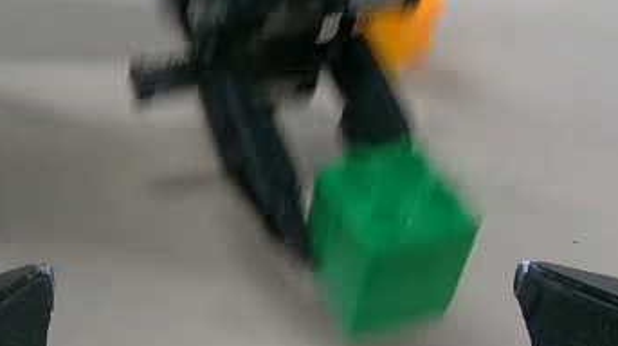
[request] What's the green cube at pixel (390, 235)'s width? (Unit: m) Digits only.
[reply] 0.048
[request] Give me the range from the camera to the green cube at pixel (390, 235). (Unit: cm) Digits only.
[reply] 19.3
